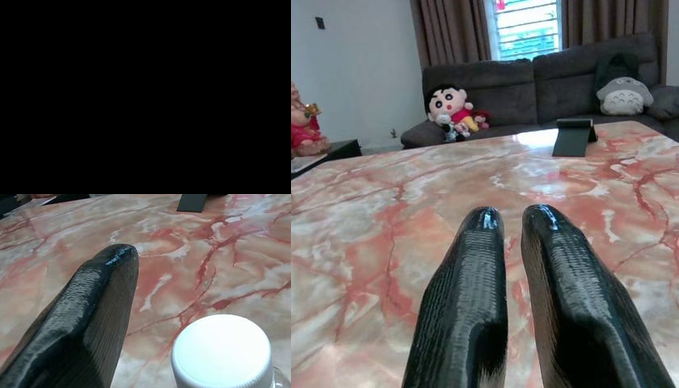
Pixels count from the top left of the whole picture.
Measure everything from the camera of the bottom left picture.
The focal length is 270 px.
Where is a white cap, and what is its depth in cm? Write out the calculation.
Location: (221, 369)
Edge pixels: (174, 371), (271, 361)
Span in the image = √((271 − 174)² + (371 − 361)²) = 98 px
Physical span ≈ 3.0 cm
Distance = focal length × physical span ÷ span in the image = 270 × 3.0 ÷ 98 = 8.3 cm
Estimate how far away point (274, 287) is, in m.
0.302
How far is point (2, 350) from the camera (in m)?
0.301
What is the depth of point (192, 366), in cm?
8.4
